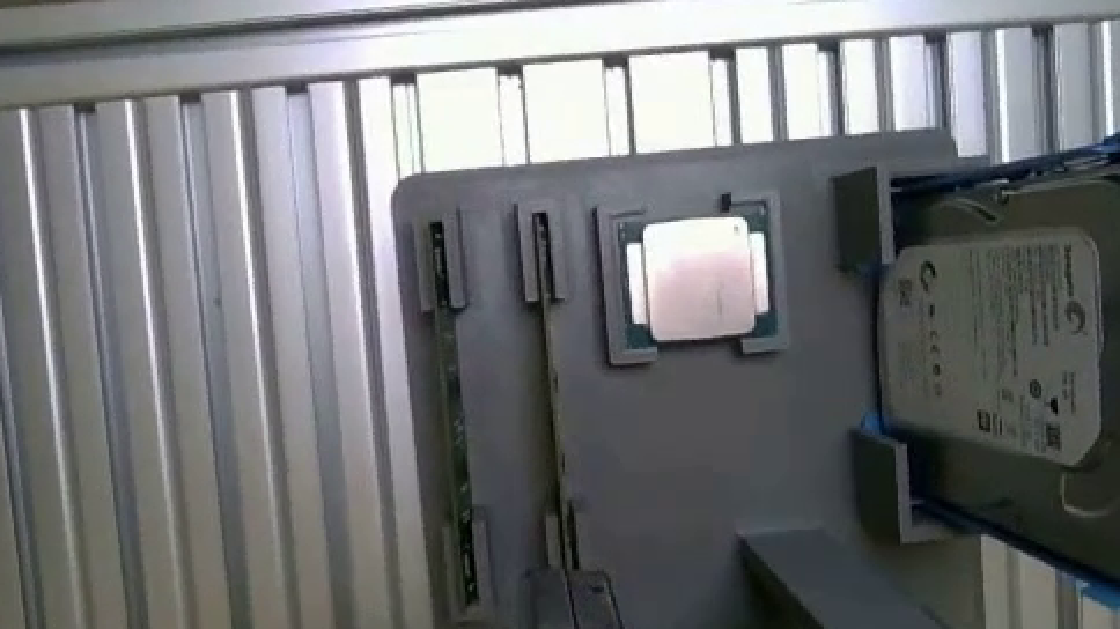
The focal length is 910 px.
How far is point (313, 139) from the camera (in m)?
0.34
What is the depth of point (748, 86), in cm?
33.8
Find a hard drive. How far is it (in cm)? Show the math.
Position in the image: (1042, 322)
Endpoints: (1049, 164), (1053, 557)
Apparent size = sqrt((1053 - 1049)**2 + (557 - 164)**2) = 393 px
Actual size ~ 10.3 cm
Depth = focal length * actual size / apparent size = 910 * 10.3 / 393 = 23.8 cm
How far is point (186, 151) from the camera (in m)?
0.34
